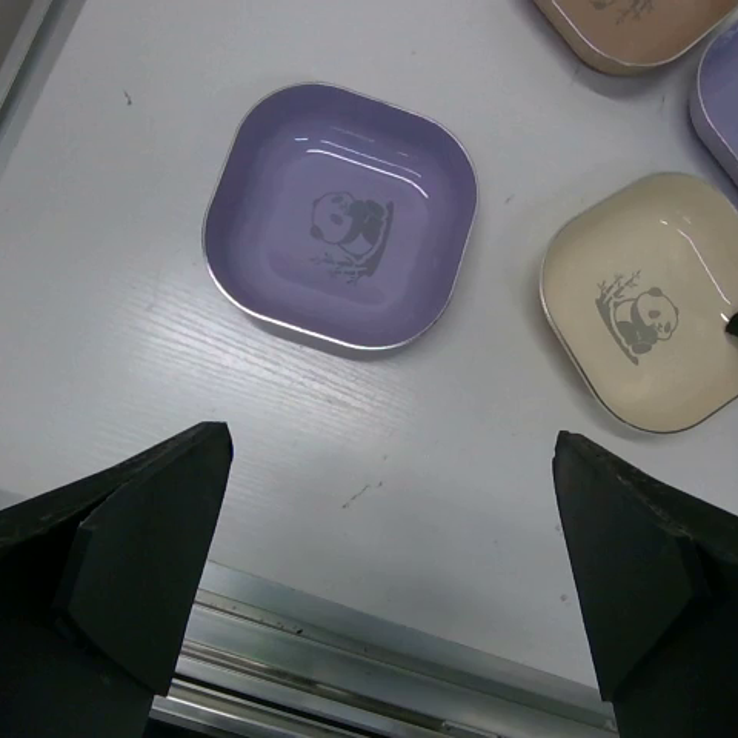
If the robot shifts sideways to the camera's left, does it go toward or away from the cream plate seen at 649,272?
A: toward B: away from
B: away from
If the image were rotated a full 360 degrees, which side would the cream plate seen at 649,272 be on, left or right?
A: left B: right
B: right
